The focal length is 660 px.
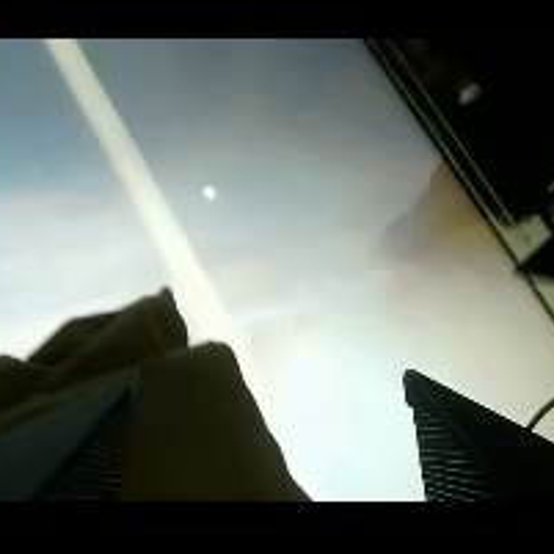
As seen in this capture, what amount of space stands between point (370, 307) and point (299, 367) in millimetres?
110

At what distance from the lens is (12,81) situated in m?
0.462

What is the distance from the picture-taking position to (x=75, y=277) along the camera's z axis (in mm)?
409

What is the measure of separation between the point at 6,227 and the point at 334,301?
256mm

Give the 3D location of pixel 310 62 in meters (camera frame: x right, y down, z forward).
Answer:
(0.035, -0.225, 0.696)

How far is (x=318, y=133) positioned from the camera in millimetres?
644

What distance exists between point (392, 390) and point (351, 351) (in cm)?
4.5

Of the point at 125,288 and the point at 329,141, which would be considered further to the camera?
the point at 329,141

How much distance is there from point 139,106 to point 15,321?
224 millimetres

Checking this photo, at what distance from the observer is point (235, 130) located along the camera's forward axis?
57.5cm

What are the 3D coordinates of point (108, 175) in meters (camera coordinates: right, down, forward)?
(-0.119, -0.072, 0.467)

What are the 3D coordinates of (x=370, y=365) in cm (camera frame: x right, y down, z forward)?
(7.3, 6.9, 51.9)

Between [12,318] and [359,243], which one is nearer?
[12,318]

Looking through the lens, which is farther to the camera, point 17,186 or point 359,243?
point 359,243

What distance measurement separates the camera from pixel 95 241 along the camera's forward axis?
431 millimetres

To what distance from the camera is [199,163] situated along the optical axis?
0.528 metres

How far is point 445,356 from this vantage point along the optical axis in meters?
0.580

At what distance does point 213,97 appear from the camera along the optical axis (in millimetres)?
581

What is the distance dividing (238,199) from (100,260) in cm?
14.5

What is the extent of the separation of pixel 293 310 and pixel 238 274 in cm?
5.1

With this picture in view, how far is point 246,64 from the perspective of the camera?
0.634m
